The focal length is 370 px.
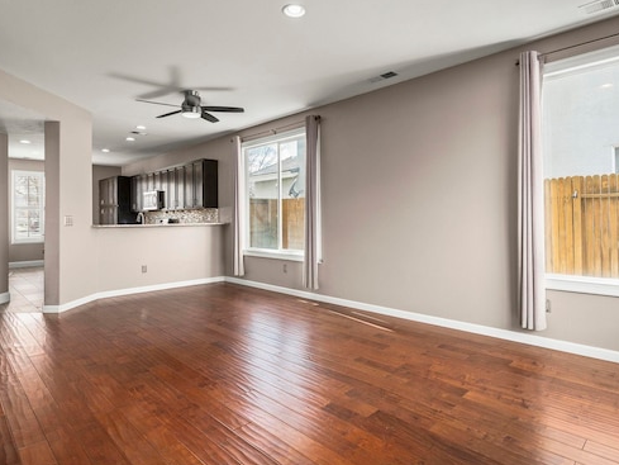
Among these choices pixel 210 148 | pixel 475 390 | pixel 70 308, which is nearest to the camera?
pixel 475 390

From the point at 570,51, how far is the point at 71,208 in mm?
5973

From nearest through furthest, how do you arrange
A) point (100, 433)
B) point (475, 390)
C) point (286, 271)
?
1. point (100, 433)
2. point (475, 390)
3. point (286, 271)

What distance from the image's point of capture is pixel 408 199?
440 centimetres

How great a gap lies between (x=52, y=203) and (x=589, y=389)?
236 inches

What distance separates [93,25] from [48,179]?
2.71 meters

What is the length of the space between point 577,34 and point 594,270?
2.07m

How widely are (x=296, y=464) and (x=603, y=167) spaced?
3.40 metres

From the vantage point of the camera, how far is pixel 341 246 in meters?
5.16

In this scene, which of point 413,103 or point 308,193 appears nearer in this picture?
point 413,103

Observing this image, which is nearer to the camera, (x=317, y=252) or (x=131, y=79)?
(x=131, y=79)

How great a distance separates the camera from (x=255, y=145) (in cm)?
654

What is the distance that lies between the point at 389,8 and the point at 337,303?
11.9ft

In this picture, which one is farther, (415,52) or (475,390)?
(415,52)

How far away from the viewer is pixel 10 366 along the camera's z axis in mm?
3029

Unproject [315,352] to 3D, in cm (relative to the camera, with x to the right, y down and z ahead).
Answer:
(6, 107, 335)

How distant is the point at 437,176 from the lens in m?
4.14

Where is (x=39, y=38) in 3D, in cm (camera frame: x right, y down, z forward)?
(-237, -170, 322)

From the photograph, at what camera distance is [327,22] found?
304 centimetres

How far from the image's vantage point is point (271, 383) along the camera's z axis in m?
2.73

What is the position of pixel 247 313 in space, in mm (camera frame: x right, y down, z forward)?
(-787, 1025, 4740)

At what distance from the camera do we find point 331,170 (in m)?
5.25

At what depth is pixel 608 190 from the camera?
10.5ft
